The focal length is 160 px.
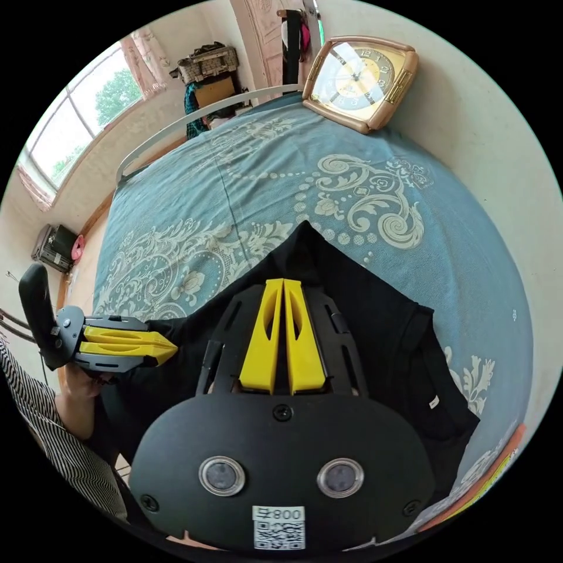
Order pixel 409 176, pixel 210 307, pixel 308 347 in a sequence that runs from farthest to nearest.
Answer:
pixel 409 176, pixel 210 307, pixel 308 347

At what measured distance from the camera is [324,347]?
0.236ft

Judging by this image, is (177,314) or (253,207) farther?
(253,207)

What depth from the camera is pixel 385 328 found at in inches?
5.99

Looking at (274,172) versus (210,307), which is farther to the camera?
(274,172)

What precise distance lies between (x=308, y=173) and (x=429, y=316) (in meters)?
0.281

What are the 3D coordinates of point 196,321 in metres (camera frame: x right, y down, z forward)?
(-0.104, 0.042, 0.179)

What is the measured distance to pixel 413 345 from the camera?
0.137 meters

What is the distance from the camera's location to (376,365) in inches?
5.71

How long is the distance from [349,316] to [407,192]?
0.815 ft

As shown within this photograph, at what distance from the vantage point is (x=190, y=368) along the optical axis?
6.49 inches

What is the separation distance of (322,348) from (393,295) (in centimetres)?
13.6

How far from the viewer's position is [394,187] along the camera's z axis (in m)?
0.217

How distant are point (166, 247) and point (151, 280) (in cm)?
6.2

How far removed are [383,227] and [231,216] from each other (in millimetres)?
225

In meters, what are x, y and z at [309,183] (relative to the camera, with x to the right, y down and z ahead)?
(0.043, -0.168, 0.238)

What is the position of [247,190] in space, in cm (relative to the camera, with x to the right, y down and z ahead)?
(-6.1, -16.5, 25.1)

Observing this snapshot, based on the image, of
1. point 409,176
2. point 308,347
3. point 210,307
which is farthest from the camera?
point 409,176

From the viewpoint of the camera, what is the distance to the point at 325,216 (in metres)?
0.214

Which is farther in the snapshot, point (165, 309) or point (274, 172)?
point (274, 172)

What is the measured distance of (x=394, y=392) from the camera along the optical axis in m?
0.132

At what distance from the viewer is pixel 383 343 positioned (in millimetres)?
149

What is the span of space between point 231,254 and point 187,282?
0.245 ft
